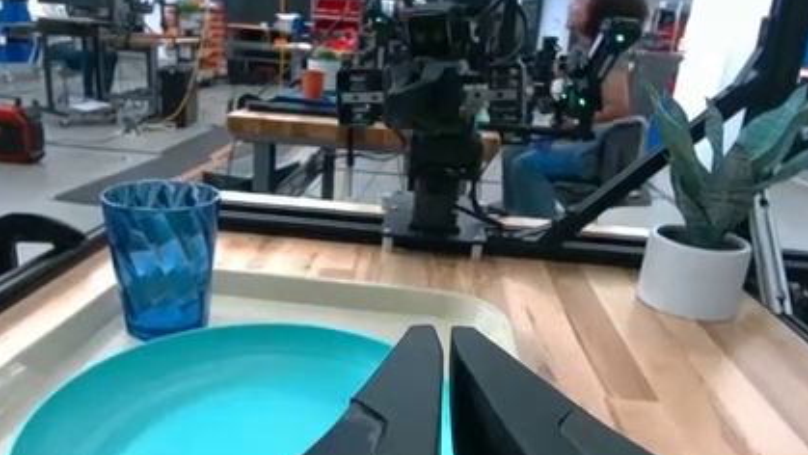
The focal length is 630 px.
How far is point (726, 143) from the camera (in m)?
0.69
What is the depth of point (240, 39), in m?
5.13
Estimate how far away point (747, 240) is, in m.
0.70
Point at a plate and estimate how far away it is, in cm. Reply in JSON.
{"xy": [211, 405], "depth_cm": 40.6}
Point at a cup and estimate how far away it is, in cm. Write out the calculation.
Position in the image: (159, 213)
Endpoints: (114, 264), (215, 249)
Size in pixels = sqrt((215 - 114)**2 + (264 - 249)**2) = 102 px
Physical size ~ 7.6 cm
Distance = focal length * physical size / size in pixels = 630 * 7.6 / 102 = 46.9 cm
